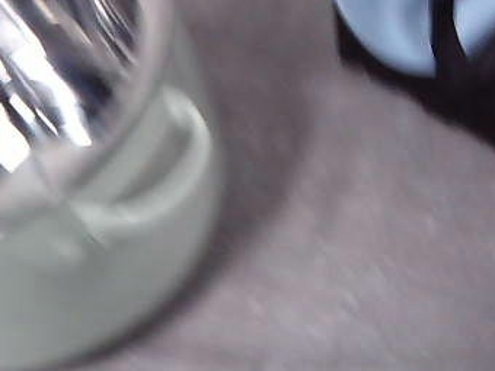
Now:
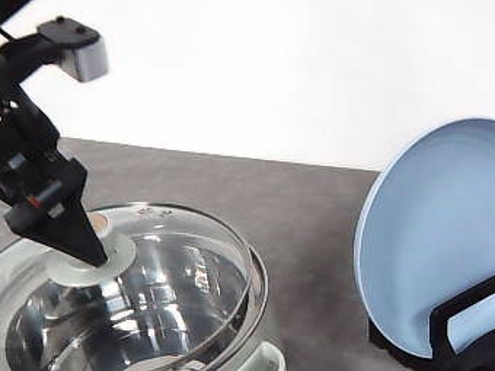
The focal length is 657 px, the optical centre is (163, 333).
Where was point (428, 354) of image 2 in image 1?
[430, 68]
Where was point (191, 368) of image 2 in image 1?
[80, 162]
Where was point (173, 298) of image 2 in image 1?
[43, 49]
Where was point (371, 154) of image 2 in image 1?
out of view
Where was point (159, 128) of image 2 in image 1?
out of view
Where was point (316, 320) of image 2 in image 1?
[260, 46]
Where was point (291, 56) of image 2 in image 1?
out of view
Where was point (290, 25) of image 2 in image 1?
out of view
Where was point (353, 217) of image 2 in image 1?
out of view
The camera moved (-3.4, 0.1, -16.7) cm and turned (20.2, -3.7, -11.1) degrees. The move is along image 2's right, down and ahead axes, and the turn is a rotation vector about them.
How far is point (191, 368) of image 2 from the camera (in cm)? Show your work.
Same point in image 1: (80, 162)
Lens distortion: small
With the camera's turn undone = (80, 162) rotated by (-20.2, 3.7, 11.1) degrees = (136, 388)
Disparity in x = 136 − 191 = -55 px
Pixels from centre = 136 − 163 = -27 px
Depth = (focal length × move right − pixels from centre × move ahead) ÷ disparity = (657 × (-3.4) − (-27) × (-16.7)) ÷ (-55) = (-2233.8 − 450.9) ÷ (-55) = -2684.7 ÷ (-55) = 48.8 cm
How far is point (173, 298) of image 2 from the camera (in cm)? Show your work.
Same point in image 1: (43, 49)
Lens distortion: small
With the camera's turn undone = (43, 49) rotated by (-20.2, 3.7, 11.1) degrees = (125, 285)
Disparity in x = 125 − 173 = -48 px
Pixels from centre = 125 − 163 = -38 px
Depth = (focal length × move right − pixels from centre × move ahead) ÷ disparity = (657 × (-3.4) − (-38) × (-16.7)) ÷ (-48) = (-2233.8 − 634.6) ÷ (-48) = -2868.4 ÷ (-48) = 59.8 cm
